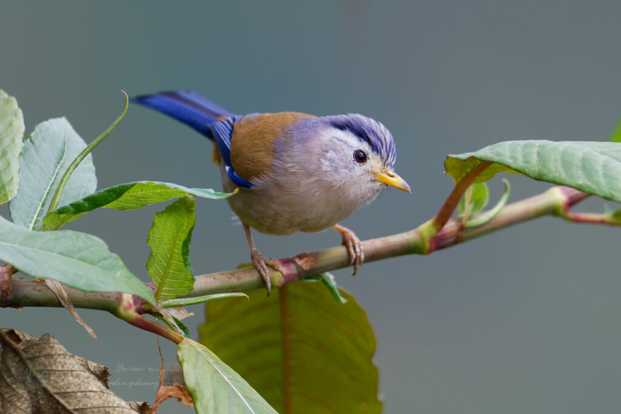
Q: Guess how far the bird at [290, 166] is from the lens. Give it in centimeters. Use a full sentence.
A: Along the camera's viewing axis, the bird at [290, 166] is 33.2 centimeters out.
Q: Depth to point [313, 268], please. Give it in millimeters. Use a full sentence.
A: From the viewpoint of this photo, point [313, 268] is 259 millimeters away.
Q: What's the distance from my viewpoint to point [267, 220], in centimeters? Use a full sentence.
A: From the viewpoint of this photo, point [267, 220] is 33.0 centimeters away.
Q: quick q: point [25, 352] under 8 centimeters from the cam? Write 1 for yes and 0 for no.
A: 0
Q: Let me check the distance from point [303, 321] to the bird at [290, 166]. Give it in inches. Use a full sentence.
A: The 3D distance between point [303, 321] and the bird at [290, 166] comes to 2.9 inches.
